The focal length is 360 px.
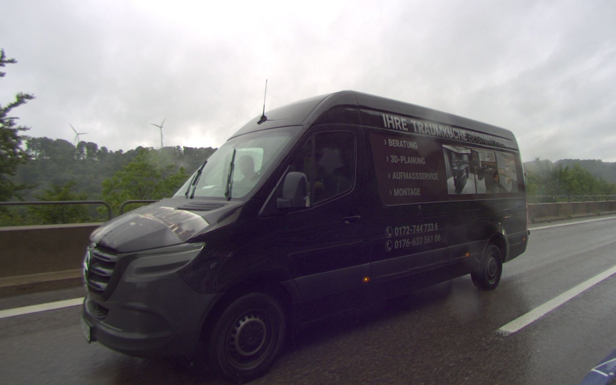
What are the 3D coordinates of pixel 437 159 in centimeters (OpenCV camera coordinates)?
(168, -41, 467)

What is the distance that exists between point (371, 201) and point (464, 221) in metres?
1.92

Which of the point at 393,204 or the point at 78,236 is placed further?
the point at 78,236

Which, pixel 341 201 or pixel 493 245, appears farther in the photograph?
pixel 493 245

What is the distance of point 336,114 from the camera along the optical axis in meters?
3.70

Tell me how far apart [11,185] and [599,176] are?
165 ft

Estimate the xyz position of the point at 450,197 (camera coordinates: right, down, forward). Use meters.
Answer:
(1.87, 0.07, 4.75)

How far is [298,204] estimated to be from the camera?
122 inches

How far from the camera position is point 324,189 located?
11.6 feet

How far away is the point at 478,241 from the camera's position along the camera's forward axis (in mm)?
5204

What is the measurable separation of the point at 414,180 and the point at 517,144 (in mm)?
3269

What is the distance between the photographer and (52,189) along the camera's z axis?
42.0ft

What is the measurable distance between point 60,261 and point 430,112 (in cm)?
609

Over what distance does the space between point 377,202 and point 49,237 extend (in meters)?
5.33

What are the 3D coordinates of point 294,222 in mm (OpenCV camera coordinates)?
(-116, 251, 3185)

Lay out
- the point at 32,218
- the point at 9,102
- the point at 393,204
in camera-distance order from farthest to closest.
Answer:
the point at 9,102 → the point at 32,218 → the point at 393,204

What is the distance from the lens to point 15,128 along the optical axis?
14.3 m

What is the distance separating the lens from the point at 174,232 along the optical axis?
10.1 feet

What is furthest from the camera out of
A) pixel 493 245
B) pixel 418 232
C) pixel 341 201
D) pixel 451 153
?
pixel 493 245

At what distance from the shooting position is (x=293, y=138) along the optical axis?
400 centimetres

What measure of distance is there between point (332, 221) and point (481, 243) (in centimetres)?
300

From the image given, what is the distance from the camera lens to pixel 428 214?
4349mm

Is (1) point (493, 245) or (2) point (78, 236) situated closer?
(1) point (493, 245)
